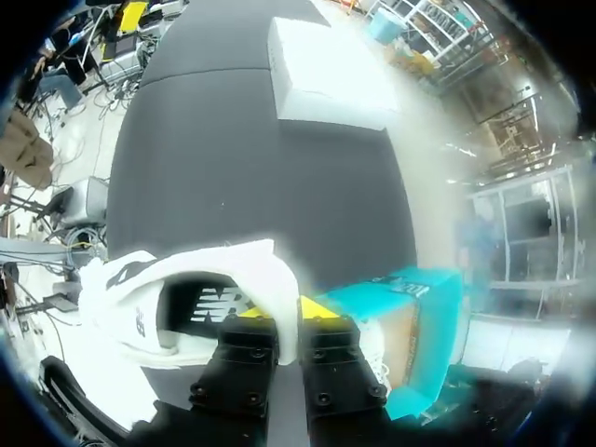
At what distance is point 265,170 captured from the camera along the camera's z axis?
0.36 metres

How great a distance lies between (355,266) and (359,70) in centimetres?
47.5

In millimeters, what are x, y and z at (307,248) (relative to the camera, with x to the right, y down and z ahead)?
(30, 42, 368)

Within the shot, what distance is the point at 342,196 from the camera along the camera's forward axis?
0.40m

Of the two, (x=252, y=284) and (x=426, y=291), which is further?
(x=426, y=291)

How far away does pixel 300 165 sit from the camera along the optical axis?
384mm

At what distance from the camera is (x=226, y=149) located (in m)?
0.35

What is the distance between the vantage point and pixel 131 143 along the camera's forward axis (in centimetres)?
29.8

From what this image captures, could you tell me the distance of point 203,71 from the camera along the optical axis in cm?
35.6

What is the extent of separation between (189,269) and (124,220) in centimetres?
32.4

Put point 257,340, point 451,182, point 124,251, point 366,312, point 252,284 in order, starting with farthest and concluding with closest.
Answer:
1. point 451,182
2. point 124,251
3. point 366,312
4. point 252,284
5. point 257,340

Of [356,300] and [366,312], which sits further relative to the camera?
[356,300]

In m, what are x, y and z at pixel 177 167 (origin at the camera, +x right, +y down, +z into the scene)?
(-0.221, -0.113, 0.322)

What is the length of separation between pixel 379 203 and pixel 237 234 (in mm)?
318

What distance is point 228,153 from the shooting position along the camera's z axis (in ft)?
1.15

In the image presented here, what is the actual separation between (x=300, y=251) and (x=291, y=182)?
0.435 ft

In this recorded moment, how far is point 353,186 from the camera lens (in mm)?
409

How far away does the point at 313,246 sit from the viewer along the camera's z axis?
0.37 metres

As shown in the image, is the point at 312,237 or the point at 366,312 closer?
the point at 366,312

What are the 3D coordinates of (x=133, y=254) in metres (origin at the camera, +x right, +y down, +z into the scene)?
(-0.298, 0.054, 0.279)

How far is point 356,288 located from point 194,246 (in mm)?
311

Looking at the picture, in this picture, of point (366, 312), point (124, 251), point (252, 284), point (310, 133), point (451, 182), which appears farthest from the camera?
point (451, 182)

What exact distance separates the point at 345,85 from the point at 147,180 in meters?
0.45
